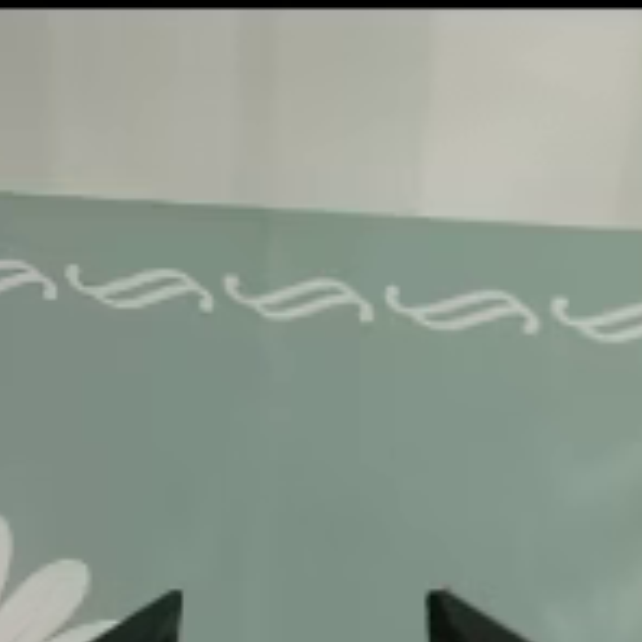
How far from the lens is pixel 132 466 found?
0.243 metres

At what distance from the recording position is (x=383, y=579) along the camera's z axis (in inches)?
9.42

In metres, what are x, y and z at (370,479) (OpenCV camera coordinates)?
(0.012, 0.038, 0.236)

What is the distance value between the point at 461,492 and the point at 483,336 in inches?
1.49

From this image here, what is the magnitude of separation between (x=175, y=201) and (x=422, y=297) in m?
0.060

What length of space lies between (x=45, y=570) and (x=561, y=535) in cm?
13.0

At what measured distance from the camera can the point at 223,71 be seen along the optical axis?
0.728 feet

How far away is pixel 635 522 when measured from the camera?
0.760 ft

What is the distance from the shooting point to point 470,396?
231 mm

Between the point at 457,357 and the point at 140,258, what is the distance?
0.252 feet

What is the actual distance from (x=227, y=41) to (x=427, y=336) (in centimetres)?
7.8

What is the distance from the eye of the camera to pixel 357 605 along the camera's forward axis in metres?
0.241

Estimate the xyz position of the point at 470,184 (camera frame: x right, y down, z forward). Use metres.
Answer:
(0.033, -0.030, 0.222)

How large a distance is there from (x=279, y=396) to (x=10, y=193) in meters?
0.078

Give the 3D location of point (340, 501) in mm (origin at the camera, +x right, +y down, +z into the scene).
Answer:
(5, 43, 237)

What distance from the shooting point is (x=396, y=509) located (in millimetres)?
237

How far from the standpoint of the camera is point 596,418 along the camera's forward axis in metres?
0.229

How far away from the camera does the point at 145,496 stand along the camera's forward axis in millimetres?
244
